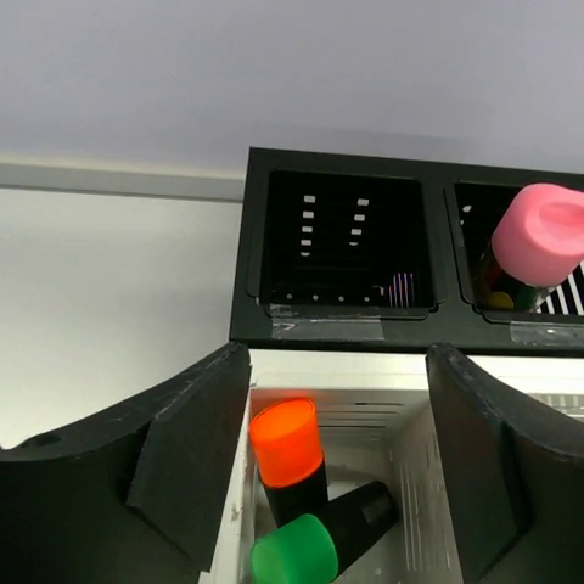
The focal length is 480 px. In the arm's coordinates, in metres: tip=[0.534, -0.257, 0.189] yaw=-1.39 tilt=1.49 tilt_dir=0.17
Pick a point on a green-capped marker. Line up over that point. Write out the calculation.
Green-capped marker: pixel (296, 551)
Spot straight below the gripper: (324, 394)
Gap right in the picture ≈ -0.005 m
Gap up in the picture ≈ -0.050 m
Picture right, in the arm's axes = (cos(yaw), sin(yaw)) = (cos(-1.39), sin(-1.39)) = (0.180, -0.984)
Picture up, in the arm's axes = (-sin(yaw), cos(yaw)) = (0.984, 0.180)
Move = gap right * picture right + gap up * picture up = -0.005 * (0.180, -0.984) + (-0.050) * (0.984, 0.180) = (-0.050, -0.004) m
New position = tip + move = (0.534, -0.257) + (-0.050, -0.004) = (0.484, -0.261) m
Length of the move = sqrt((-0.050)^2 + (-0.004)^2) = 0.050 m
Lined up to begin with (within 0.02 m)? 0.050 >= 0.02, so no
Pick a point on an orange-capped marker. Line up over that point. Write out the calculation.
Orange-capped marker: pixel (286, 444)
Spot straight below the gripper: (324, 394)
Gap right in the picture ≈ -0.012 m
Gap up in the picture ≈ -0.015 m
Picture right, in the arm's axes = (cos(yaw), sin(yaw)) = (cos(-1.39), sin(-1.39)) = (0.180, -0.984)
Picture up, in the arm's axes = (-sin(yaw), cos(yaw)) = (0.984, 0.180)
Move = gap right * picture right + gap up * picture up = -0.012 * (0.180, -0.984) + (-0.015) * (0.984, 0.180) = (-0.017, 0.009) m
New position = tip + move = (0.534, -0.257) + (-0.017, 0.009) = (0.517, -0.248) m
Length of the move = sqrt((-0.017)^2 + 0.009^2) = 0.019 m
Lined up to begin with (within 0.02 m)? 0.019 < 0.02, so yes
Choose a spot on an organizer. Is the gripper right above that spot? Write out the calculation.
Organizer: pixel (326, 329)
Spot straight below the gripper: (324, 394)
Gap right in the picture ≈ 0.000 m
Gap up in the picture ≈ 0.027 m
Picture right, in the arm's axes = (cos(yaw), sin(yaw)) = (cos(-1.39), sin(-1.39)) = (0.180, -0.984)
Picture up, in the arm's axes = (-sin(yaw), cos(yaw)) = (0.984, 0.180)
Move = gap right * picture right + gap up * picture up = 0.000 * (0.180, -0.984) + 0.027 * (0.984, 0.180) = (0.027, 0.005) m
New position = tip + move = (0.534, -0.257) + (0.027, 0.005) = (0.561, -0.252) m
Length of the move = sqrt(0.027^2 + 0.005^2) = 0.027 m
Lined up (within 0.02 m)? 0.027 >= 0.02, so no
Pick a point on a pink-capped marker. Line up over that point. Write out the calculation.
Pink-capped marker: pixel (546, 234)
Spot straight below the gripper: (324, 394)
Gap right in the picture ≈ 0.093 m
Gap up in the picture ≈ 0.070 m
Picture right, in the arm's axes = (cos(yaw), sin(yaw)) = (cos(-1.39), sin(-1.39)) = (0.180, -0.984)
Picture up, in the arm's axes = (-sin(yaw), cos(yaw)) = (0.984, 0.180)
Move = gap right * picture right + gap up * picture up = 0.093 * (0.180, -0.984) + 0.070 * (0.984, 0.180) = (0.086, -0.079) m
New position = tip + move = (0.534, -0.257) + (0.086, -0.079) = (0.620, -0.336) m
Length of the move = sqrt(0.086^2 + (-0.079)^2) = 0.117 m
Lined up to begin with (within 0.02 m)? 0.117 >= 0.02, so no
